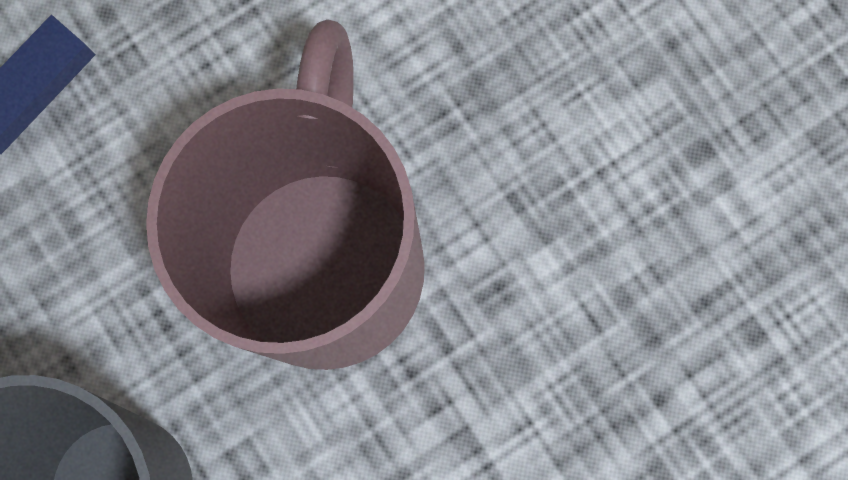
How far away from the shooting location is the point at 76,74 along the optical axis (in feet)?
1.456

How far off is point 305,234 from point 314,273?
16mm

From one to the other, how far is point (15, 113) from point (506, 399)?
0.714 feet

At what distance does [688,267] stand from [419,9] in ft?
0.480

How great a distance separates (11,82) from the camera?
0.432 m

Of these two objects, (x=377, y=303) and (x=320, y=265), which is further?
(x=320, y=265)

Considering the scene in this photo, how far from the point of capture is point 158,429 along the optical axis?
395 millimetres

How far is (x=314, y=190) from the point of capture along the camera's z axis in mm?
430

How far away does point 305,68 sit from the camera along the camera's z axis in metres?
0.342

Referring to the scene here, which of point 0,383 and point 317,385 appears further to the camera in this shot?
point 317,385

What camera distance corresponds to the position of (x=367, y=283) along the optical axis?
0.424 metres

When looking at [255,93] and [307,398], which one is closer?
[255,93]

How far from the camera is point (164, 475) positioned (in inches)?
13.75

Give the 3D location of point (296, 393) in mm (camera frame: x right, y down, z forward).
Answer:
(-48, 58, 422)

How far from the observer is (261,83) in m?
0.442

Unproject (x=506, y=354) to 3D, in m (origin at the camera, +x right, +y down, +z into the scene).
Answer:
(0.031, 0.043, 0.423)

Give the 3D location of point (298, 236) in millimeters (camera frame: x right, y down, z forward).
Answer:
(-48, -1, 428)

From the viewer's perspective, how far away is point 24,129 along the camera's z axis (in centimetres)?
44.1

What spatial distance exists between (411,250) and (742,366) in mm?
163

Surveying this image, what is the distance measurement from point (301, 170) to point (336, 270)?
0.133 feet

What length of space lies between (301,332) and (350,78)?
9.8cm
